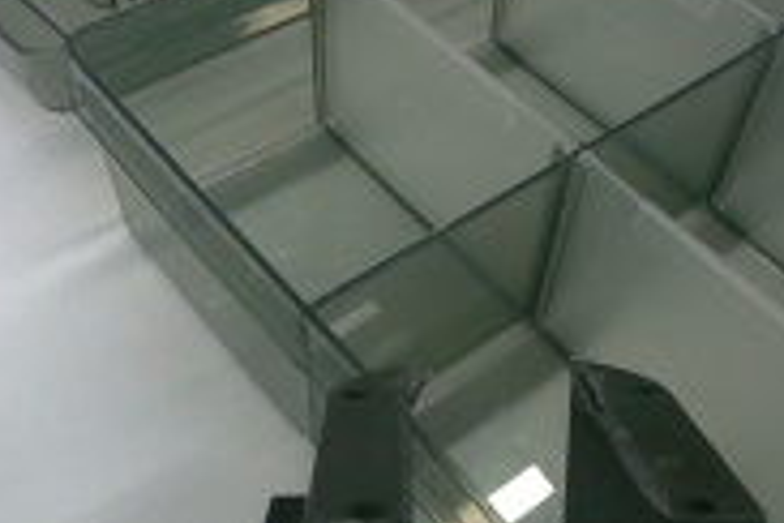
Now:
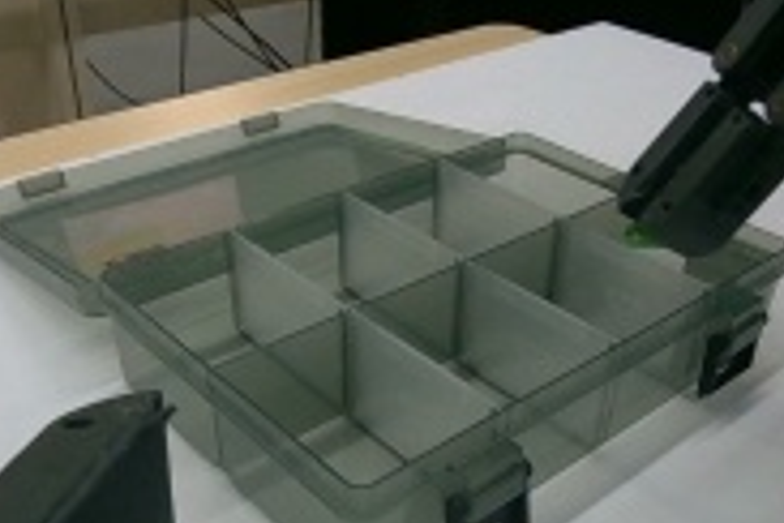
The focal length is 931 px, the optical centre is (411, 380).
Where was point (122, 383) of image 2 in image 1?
[124, 237]
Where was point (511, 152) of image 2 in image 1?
out of view
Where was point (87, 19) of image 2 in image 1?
out of view
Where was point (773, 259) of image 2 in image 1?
out of view
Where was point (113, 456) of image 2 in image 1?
on the gripper
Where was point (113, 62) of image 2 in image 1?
out of view
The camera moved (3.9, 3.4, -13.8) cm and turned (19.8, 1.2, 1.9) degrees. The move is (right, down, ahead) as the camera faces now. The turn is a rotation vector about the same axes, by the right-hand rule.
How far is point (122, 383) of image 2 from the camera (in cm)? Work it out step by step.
Same point in image 1: (124, 237)
Lens distortion: small
With the camera's turn undone = (124, 237) rotated by (-19.8, -1.2, -1.9) degrees = (100, 572)
Disparity in y = 572 - 383 = 189 px
Pixels from centre = 572 - 380 = 192 px
Depth = (focal length · move down - pixels from centre · move ahead) / disparity = (931 · 3.4 - 192 · (-13.8)) / 189 = (3165.4 - (-2649.6)) / 189 = 5815 / 189 = 30.8 cm
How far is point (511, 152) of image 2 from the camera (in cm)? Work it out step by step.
Same point in image 1: out of view, so can't triangulate
Depth by eye ≈ 38.5 cm
